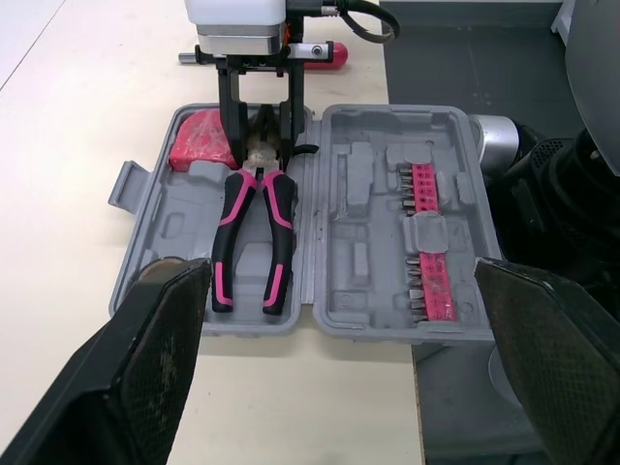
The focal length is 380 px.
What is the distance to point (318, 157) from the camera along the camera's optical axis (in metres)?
0.292

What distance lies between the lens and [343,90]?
1.167ft

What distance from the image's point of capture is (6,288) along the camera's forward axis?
0.873 ft

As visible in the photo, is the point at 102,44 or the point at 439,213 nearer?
the point at 439,213

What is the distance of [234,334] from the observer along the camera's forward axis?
0.751 feet

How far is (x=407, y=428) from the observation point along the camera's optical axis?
211mm

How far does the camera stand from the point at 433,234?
0.250 metres

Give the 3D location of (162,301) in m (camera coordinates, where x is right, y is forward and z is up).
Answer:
(-0.028, 0.070, -0.012)

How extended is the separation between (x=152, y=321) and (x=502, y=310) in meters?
0.076

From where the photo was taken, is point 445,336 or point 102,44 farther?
point 102,44

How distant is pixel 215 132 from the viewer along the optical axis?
306 millimetres

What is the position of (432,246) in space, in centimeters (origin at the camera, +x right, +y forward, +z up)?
(7.8, 24.6, -0.8)

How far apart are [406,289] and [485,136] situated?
234mm

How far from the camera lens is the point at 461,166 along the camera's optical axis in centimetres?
28.3

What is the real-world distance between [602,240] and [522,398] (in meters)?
0.263

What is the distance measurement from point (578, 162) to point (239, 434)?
0.991 feet

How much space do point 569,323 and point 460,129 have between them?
0.257m

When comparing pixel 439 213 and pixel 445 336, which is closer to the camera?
pixel 445 336

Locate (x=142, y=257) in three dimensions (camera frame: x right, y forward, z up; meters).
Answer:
(-0.117, 0.261, -0.015)

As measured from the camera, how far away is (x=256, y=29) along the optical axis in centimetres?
17.1

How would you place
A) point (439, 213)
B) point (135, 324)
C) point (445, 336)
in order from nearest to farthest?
point (135, 324)
point (445, 336)
point (439, 213)

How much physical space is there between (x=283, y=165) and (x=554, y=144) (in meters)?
0.233

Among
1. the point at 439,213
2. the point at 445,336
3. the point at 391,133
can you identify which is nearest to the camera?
the point at 445,336
